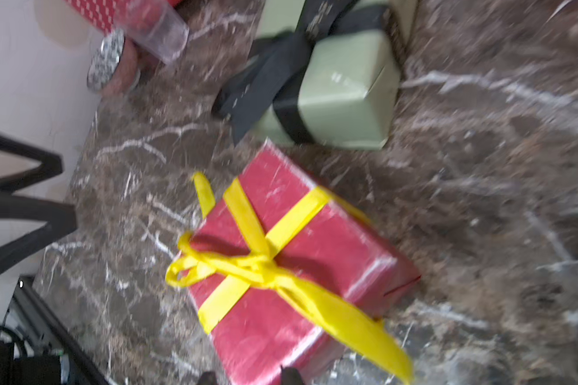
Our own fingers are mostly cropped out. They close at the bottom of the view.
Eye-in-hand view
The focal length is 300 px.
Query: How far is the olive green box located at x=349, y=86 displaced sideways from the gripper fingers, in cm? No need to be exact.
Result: 7 centimetres right
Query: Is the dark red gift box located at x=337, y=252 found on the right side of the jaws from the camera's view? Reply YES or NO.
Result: YES
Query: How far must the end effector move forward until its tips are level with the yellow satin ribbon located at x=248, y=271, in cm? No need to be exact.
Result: 10 centimetres
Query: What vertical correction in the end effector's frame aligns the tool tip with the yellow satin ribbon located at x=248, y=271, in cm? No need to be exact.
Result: 3 centimetres down
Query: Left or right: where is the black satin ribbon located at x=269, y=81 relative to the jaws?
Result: Right
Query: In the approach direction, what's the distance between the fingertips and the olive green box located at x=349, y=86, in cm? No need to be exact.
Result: 16 centimetres
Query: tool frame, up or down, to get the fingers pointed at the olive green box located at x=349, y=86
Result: Up
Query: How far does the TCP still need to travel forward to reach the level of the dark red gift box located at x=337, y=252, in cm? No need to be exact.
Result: 9 centimetres
